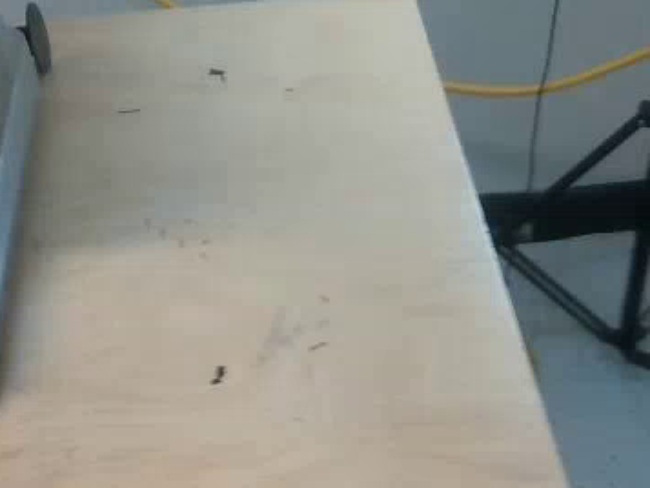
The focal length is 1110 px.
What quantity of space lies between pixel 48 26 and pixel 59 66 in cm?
6.1

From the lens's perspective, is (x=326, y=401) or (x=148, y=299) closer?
(x=326, y=401)

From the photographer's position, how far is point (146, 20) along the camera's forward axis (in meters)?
0.881

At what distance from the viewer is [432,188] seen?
2.309 feet

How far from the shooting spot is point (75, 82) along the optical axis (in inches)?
32.15

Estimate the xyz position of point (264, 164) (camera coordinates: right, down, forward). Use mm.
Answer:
(-39, -52, 730)

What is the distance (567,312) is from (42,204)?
3.671 feet

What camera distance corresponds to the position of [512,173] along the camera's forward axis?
5.410 ft

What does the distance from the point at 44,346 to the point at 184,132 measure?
0.694 ft

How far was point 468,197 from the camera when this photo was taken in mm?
696

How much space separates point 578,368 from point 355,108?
0.937 metres

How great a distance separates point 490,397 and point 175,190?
25.7cm

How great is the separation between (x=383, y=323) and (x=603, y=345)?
3.594ft

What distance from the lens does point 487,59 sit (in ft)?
4.864

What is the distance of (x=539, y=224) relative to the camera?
180.8cm

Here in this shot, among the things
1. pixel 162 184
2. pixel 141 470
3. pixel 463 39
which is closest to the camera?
pixel 141 470

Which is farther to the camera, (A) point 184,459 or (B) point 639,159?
(B) point 639,159

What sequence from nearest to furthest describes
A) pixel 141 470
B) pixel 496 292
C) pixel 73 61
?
pixel 141 470
pixel 496 292
pixel 73 61

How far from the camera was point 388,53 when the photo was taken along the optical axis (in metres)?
0.830

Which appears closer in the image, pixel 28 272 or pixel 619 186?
pixel 28 272

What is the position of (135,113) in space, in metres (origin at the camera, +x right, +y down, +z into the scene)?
(-0.133, -0.092, 0.782)

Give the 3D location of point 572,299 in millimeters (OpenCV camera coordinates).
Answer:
(370, 83, 1670)

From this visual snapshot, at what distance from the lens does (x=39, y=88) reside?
787 mm
